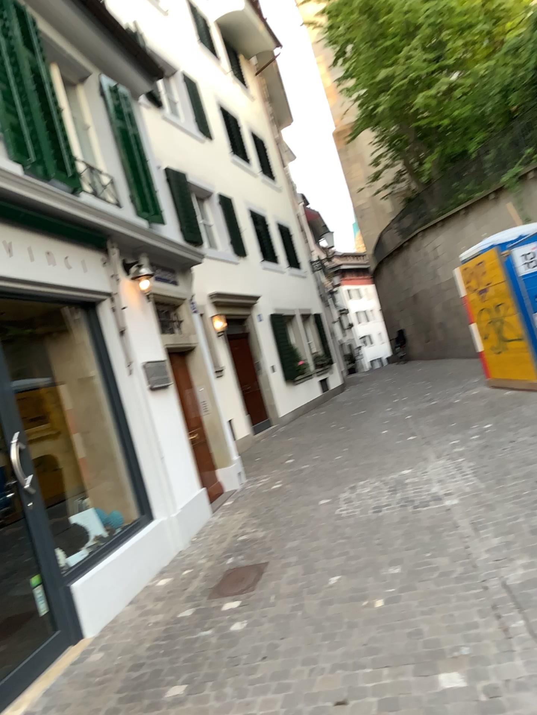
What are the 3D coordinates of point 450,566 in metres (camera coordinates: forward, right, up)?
(3.50, 1.06, -1.25)

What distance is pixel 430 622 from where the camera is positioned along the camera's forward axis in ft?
9.61

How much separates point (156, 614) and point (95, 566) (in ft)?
2.00

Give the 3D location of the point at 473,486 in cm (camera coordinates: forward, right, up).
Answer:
(492, 168, -108)

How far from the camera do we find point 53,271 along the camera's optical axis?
14.9 feet

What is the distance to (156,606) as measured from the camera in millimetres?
4117

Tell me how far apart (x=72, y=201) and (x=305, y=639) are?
358 cm

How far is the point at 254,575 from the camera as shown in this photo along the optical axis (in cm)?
421

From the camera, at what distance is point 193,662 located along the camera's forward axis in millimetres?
3182

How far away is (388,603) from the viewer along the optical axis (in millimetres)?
3252

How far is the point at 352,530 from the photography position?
4.60 meters

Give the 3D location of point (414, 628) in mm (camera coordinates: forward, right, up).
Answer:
(2920, 708, -1340)

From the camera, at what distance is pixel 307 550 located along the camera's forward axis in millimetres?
4426

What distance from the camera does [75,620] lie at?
384cm
